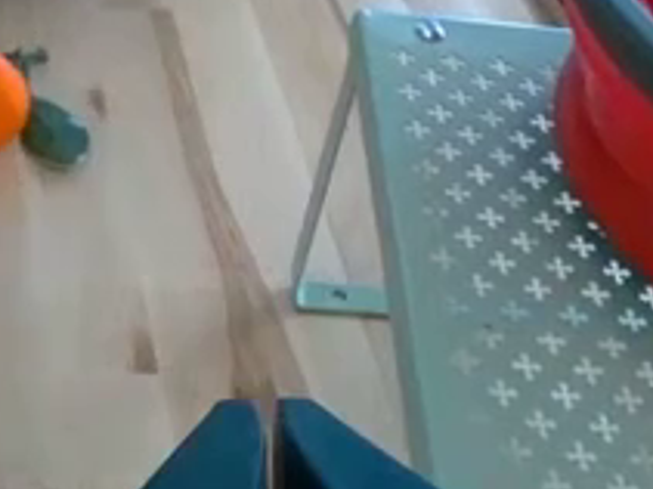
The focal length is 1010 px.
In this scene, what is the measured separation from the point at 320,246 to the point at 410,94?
0.144 metres

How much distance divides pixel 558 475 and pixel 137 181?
26.4 centimetres

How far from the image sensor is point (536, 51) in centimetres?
33.5

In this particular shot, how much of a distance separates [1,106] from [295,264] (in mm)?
141

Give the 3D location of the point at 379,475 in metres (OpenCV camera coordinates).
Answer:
(0.004, 0.019, 0.085)

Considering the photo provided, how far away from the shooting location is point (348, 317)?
0.420m

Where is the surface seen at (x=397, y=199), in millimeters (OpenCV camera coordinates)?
(18, -12, 279)

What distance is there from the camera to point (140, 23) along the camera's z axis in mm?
513

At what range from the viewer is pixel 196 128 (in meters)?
0.473

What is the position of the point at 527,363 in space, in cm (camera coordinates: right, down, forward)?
(4.7, 2.9, 25.1)

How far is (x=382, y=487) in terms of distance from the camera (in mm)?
82

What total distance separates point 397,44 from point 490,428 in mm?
136

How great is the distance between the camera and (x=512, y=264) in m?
0.272

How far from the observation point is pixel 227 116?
48.2 centimetres

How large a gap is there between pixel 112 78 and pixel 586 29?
11.63 inches

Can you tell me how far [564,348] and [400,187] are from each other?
0.203 ft

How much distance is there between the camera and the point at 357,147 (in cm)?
48.8

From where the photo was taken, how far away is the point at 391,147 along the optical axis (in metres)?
0.293
